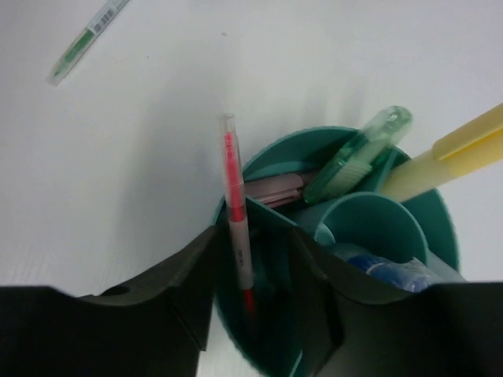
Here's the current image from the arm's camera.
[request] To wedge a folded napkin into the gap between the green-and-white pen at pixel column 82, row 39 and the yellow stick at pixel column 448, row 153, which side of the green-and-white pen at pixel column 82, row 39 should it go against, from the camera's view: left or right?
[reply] right
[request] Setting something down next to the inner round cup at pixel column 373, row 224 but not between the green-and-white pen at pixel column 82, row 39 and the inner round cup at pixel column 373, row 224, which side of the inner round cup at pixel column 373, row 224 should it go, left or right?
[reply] right
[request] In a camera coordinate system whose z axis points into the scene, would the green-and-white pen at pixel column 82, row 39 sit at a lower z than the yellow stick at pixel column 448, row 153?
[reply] no
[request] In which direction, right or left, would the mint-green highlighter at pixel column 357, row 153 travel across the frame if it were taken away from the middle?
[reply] right
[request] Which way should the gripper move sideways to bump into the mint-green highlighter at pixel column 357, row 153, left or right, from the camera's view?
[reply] right
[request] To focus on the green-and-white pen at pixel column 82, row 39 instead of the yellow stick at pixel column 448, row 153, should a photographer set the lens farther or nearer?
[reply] farther
